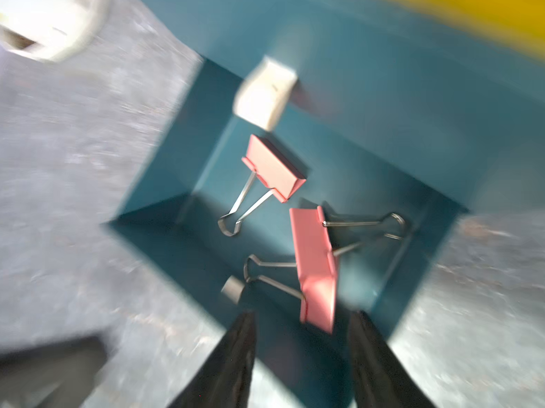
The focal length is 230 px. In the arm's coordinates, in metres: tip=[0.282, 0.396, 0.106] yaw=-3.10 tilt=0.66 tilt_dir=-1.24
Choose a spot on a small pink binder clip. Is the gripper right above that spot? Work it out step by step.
Small pink binder clip: at (271, 168)
Going straight down, the gripper lands at: (320, 293)
Gap right in the picture ≈ -0.042 m
Gap up in the picture ≈ 0.085 m
Picture right, in the arm's axes = (cos(yaw), sin(yaw)) = (cos(-3.10), sin(-3.10)) = (-0.999, -0.042)
Picture up, in the arm's axes = (-sin(yaw), cos(yaw)) = (0.042, -0.999)
Move = gap right × picture right + gap up × picture up = -0.042 × (-0.999, -0.042) + 0.085 × (0.042, -0.999) = (0.046, -0.083) m
Target = tip + move = (0.282, 0.396) + (0.046, -0.083) = (0.328, 0.313) m
Length of the move = √(0.046² + (-0.083)²) = 0.095 m
Lined up (within 0.02 m)? 0.095 ≥ 0.02, so no
